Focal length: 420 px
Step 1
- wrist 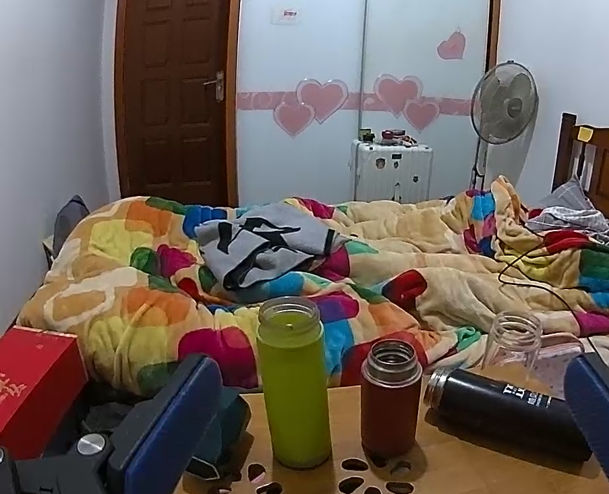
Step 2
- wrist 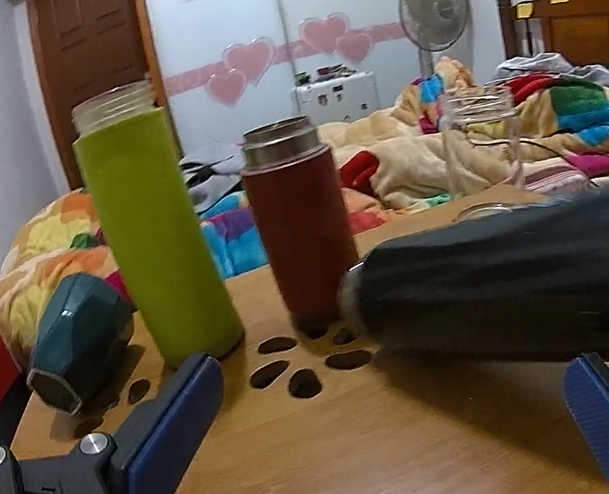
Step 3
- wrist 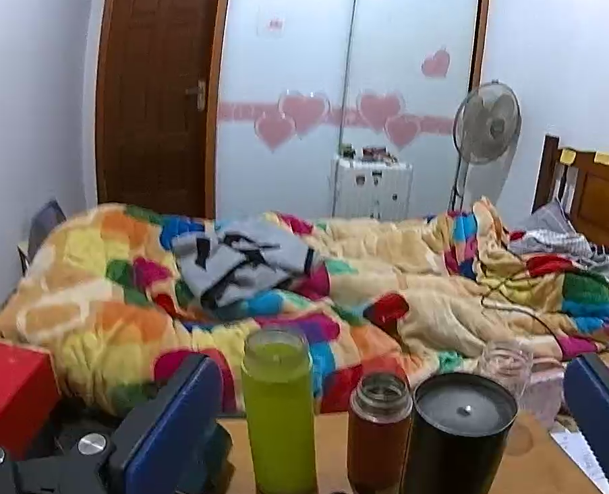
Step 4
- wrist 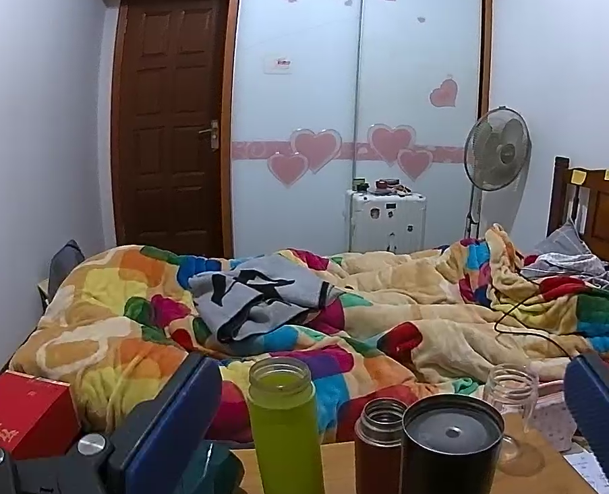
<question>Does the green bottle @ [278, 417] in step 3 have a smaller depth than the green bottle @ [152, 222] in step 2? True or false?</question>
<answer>False</answer>
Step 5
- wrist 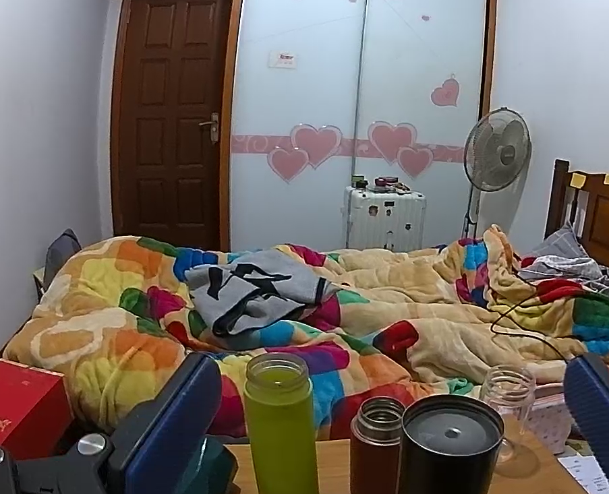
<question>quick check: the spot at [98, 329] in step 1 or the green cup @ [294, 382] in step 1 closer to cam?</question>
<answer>green cup @ [294, 382] in step 1</answer>
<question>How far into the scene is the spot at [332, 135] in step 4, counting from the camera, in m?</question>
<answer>2.285</answer>
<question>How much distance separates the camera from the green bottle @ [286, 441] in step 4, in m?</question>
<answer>0.339</answer>
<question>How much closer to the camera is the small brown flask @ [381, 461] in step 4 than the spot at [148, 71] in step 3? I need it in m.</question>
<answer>2.168</answer>
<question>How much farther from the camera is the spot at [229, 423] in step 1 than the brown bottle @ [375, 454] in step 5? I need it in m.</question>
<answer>0.055</answer>
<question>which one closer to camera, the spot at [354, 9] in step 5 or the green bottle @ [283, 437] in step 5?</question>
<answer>green bottle @ [283, 437] in step 5</answer>
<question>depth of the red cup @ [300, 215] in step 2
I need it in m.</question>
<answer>0.245</answer>
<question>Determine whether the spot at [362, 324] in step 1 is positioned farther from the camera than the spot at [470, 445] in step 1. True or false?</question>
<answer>True</answer>
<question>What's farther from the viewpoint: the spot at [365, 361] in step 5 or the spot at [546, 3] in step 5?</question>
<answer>spot at [546, 3] in step 5</answer>
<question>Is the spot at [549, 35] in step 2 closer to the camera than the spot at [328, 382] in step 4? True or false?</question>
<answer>False</answer>
